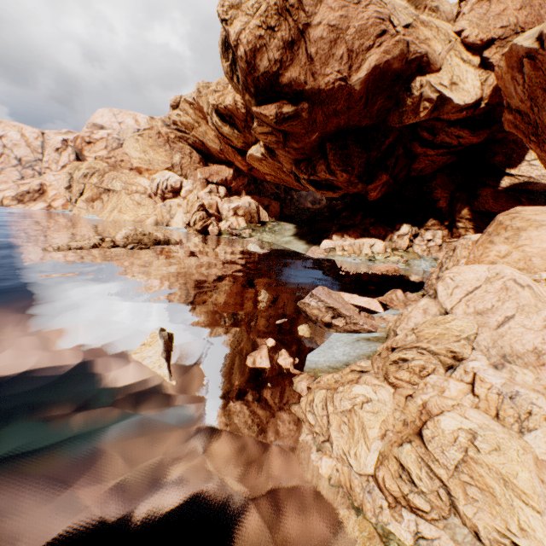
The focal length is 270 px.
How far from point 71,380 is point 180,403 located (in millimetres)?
4550

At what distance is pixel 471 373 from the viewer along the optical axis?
25.0ft

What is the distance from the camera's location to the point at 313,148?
40.9 meters

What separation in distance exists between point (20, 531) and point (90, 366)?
629cm

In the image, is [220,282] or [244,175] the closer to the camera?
[220,282]

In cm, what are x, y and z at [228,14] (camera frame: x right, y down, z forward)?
(-520, -2997, 3170)

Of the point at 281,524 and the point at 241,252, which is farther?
the point at 241,252

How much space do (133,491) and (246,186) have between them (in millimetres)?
74553

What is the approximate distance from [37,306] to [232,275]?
1552 centimetres

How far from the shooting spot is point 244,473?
7.55 meters

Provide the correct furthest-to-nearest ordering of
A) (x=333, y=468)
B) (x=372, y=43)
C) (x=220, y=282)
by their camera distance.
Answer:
1. (x=372, y=43)
2. (x=220, y=282)
3. (x=333, y=468)

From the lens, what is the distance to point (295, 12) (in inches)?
1123

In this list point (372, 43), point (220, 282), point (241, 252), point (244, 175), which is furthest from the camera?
point (244, 175)

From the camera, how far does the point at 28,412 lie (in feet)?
29.1

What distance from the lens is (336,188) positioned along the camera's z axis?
46.0 m

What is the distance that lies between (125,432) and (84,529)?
2.60 meters

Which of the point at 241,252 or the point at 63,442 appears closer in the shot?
the point at 63,442

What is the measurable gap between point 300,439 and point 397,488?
3301 millimetres

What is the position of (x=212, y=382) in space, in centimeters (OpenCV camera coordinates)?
(-251, 451, 1123)

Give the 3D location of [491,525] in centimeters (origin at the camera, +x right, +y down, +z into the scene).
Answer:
(439, 506, 548)

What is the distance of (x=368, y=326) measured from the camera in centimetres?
1625

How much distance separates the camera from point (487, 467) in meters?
5.91

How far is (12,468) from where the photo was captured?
7086 mm
